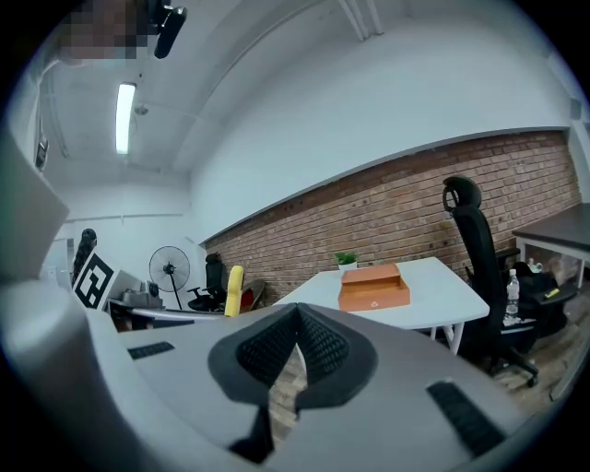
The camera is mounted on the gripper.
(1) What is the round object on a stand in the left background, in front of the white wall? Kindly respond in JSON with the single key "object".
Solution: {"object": "standing fan"}
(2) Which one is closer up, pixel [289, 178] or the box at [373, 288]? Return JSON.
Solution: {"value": "box at [373, 288]"}
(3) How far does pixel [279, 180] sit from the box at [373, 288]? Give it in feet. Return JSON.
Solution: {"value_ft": 3.8}
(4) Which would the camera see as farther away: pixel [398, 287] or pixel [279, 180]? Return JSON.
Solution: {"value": "pixel [279, 180]"}
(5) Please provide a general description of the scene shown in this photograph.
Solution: The photograph shows an indoor workspace with white upper walls, a brick section along one wall, and a lit ceiling lamp, viewed through a wide-angle lens with gripper jaws in the foreground. A white table holds an open orange box and a small green plant, with a black office chair to its right. A standing fan and further office furniture are visible in the background on the left.
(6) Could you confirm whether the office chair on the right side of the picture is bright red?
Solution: No, that chair is black.
